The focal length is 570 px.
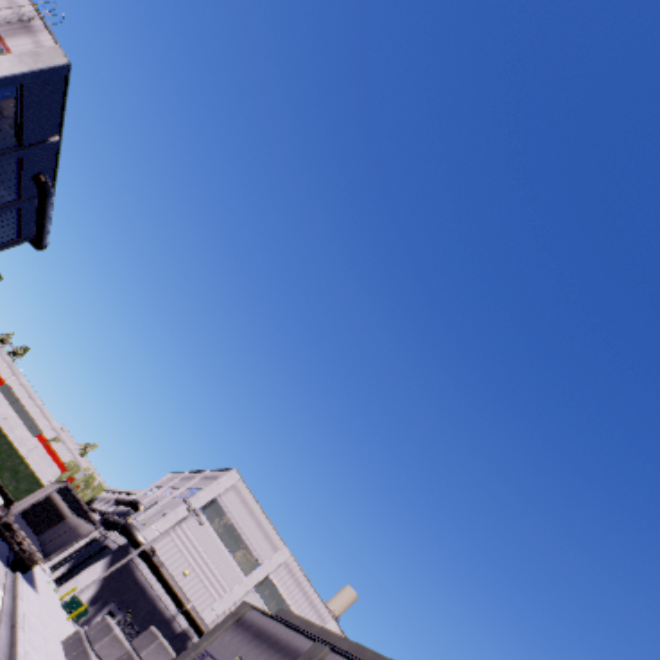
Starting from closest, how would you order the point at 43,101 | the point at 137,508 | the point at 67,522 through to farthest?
the point at 43,101, the point at 67,522, the point at 137,508

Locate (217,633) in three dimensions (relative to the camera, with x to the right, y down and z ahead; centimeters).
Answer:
(-477, 1344, 2464)

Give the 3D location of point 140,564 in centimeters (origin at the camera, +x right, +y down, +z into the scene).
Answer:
(-1390, 1789, 4372)

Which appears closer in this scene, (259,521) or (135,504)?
(259,521)

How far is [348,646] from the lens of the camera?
103 feet

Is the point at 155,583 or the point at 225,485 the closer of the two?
the point at 155,583

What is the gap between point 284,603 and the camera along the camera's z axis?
47524 mm

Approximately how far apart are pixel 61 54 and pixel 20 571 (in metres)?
25.9

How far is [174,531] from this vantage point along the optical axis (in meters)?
45.3

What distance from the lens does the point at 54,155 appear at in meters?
42.6

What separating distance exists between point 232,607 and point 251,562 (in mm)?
3722

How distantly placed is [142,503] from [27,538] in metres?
32.8

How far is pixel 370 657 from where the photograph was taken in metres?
29.2

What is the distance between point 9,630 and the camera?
16.9 m

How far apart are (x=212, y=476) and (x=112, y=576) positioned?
12.1 meters

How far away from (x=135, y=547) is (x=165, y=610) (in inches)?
227

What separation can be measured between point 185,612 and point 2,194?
3243 centimetres

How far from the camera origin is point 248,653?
21.7 meters

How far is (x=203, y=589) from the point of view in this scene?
45078mm

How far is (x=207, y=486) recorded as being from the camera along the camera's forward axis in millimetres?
47474

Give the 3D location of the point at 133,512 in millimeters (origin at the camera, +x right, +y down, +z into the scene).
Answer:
(-18858, 18342, 57952)

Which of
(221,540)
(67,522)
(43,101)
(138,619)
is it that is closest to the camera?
(43,101)

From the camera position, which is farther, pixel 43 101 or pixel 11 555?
pixel 43 101
